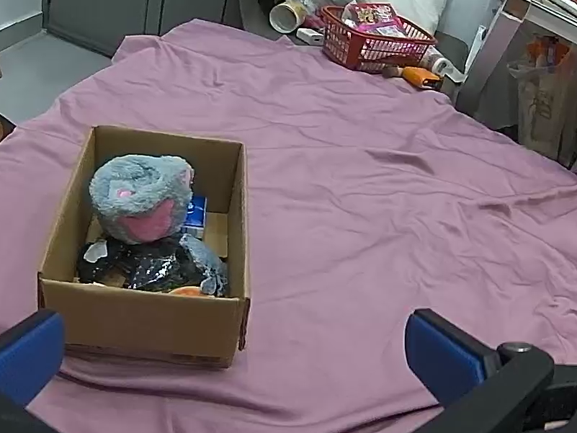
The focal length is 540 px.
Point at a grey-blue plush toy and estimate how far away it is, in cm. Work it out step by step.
Pixel: (140, 195)
Edge pixels: (90, 197), (189, 201)
Apparent span = sqrt((189 - 90)^2 + (201 - 197)^2) = 99 px
Real span: about 9.0 cm
Depth = focal length * real span / apparent span = 540 * 9.0 / 99 = 49.1 cm
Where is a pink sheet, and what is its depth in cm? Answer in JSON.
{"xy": [387, 204], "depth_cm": 61.8}
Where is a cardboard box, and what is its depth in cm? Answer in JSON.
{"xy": [152, 325], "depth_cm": 39.0}
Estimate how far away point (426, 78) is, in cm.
90.2
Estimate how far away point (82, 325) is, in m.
0.391
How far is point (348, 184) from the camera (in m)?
0.640
